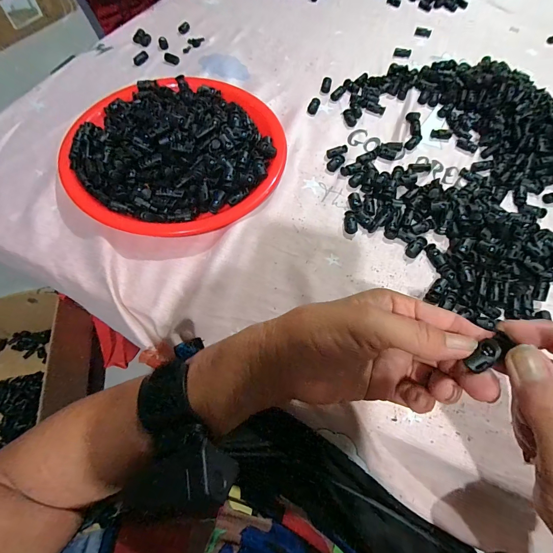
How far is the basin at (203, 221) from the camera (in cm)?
39.9
